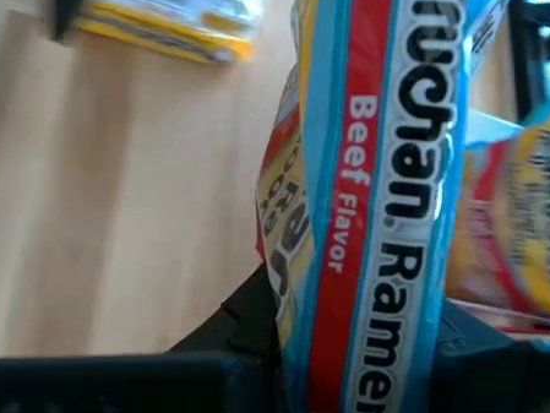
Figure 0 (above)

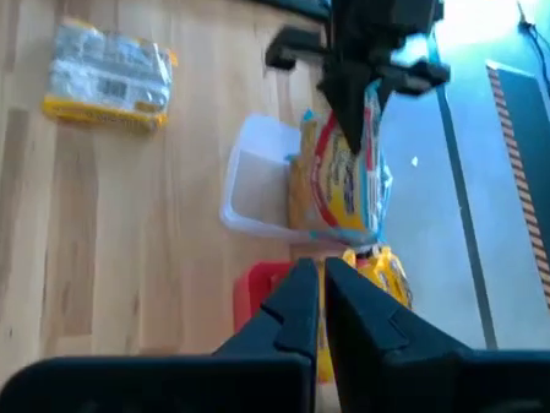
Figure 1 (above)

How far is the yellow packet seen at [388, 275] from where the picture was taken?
~430 mm.

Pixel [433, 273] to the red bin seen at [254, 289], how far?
~1487 mm.

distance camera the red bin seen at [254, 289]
~412 mm.

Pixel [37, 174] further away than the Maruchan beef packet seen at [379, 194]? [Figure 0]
Yes.

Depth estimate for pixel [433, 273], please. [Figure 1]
~1701 mm.

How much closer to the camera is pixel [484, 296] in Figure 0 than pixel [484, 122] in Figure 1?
1912 mm.

